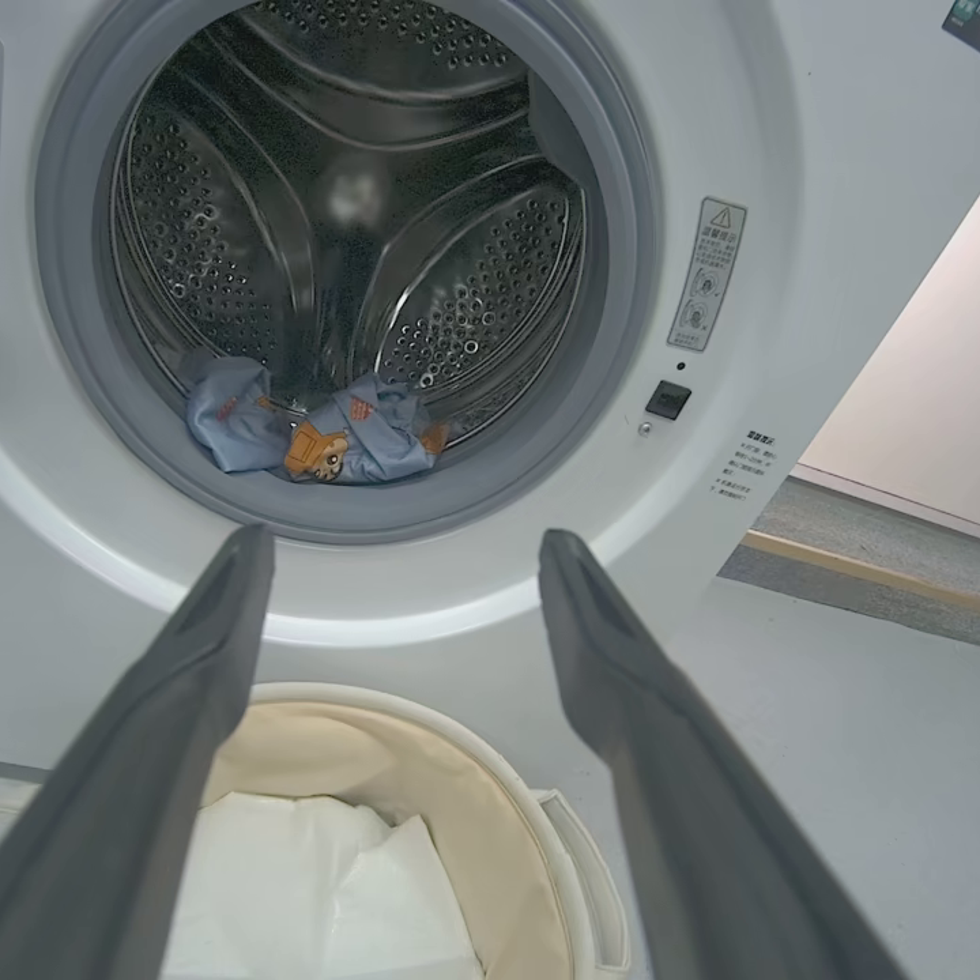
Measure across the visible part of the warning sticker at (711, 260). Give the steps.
True size ≈ 8.2 cm
Edges: (688, 350), (726, 203)
Size in the image = √((726 - 688)² + (350 - 203)²) = 152 px
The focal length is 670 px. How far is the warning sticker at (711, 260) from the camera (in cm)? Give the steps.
Distance = focal length × true size / size in the image = 670 × 8.2 / 152 = 36.1 cm
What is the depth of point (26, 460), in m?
0.399
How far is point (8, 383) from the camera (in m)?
0.373
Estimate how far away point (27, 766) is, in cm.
53.0
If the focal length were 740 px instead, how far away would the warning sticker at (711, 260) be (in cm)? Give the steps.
Distance = focal length × true size / size in the image = 740 × 8.2 / 152 = 39.9 cm
